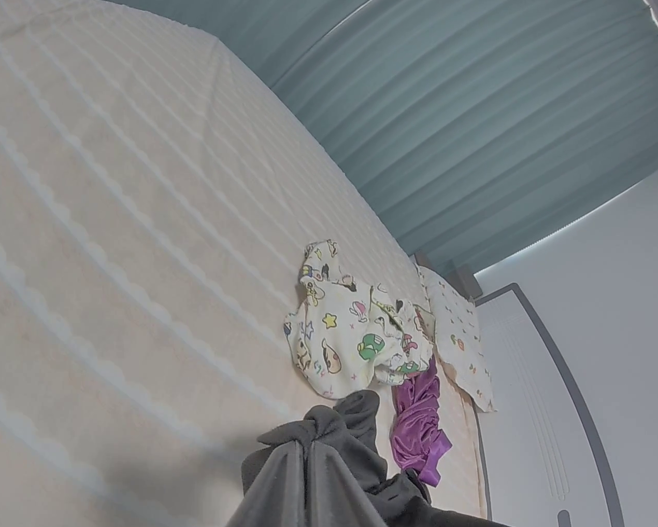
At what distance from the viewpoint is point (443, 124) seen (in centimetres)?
140.2

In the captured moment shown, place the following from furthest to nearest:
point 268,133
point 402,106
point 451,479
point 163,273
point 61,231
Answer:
point 402,106 → point 268,133 → point 451,479 → point 163,273 → point 61,231

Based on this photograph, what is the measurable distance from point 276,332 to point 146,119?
0.396 metres

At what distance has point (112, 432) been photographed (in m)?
0.135

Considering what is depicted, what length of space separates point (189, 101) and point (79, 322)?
520 millimetres

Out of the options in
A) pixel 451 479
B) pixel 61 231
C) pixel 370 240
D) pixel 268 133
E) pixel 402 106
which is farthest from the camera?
pixel 402 106

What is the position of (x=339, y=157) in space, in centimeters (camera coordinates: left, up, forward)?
(-6.6, 63.1, 159.2)

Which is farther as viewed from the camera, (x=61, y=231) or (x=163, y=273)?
(x=163, y=273)

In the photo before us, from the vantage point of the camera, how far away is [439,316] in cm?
104.6

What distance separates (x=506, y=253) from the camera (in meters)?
1.673

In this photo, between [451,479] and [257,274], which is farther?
[451,479]

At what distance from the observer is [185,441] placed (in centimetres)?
17.6

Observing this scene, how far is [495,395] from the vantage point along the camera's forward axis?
3.151 feet

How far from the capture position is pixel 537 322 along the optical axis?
1.106 metres

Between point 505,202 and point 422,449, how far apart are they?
1.638 metres

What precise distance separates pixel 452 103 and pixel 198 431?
5.694 ft

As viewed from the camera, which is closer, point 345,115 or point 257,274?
point 257,274

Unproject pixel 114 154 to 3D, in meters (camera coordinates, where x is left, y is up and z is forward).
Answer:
(0.265, 0.150, 0.274)

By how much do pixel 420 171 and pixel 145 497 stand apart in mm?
1732

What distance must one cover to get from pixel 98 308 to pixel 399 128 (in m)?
1.619

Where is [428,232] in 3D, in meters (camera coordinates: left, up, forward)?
(-0.643, 0.213, 1.728)

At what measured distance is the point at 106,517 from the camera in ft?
0.306

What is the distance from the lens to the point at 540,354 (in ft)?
3.185
